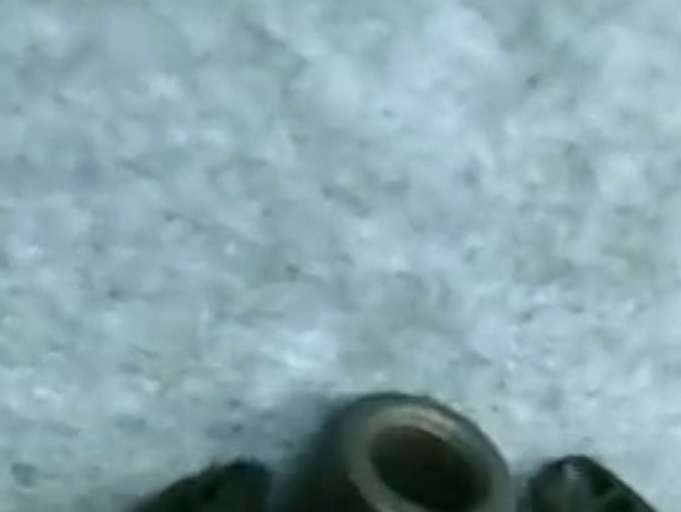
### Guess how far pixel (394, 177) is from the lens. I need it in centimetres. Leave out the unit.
9.2

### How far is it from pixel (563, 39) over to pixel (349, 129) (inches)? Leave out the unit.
0.7

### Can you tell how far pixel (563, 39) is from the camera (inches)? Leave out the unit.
3.4

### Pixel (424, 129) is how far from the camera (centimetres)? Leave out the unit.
8.9

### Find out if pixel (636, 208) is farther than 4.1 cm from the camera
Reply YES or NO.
YES

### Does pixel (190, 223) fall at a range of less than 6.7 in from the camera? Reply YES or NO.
YES

